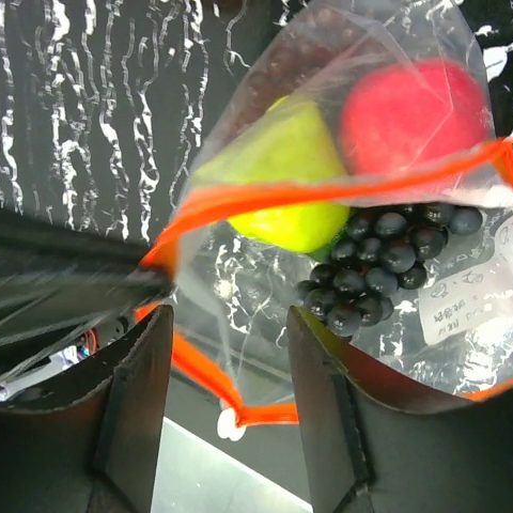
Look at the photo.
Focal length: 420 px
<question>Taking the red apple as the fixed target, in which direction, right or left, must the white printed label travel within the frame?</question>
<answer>left</answer>
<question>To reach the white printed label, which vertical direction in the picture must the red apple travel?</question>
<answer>down</answer>
